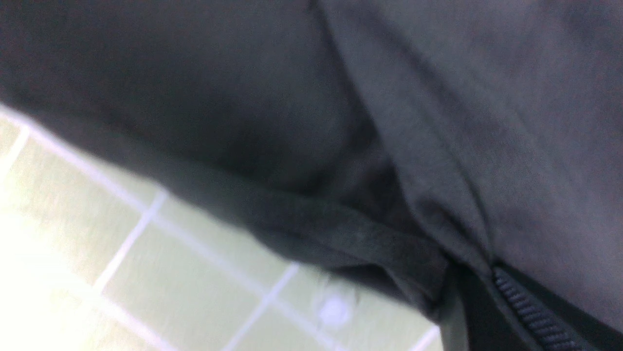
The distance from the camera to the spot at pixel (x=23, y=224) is 14.7 cm.
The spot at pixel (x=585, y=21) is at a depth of 11.9 cm.
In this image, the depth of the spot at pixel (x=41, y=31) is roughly 12.8 cm.
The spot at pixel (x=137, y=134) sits 13.5 cm from the camera.
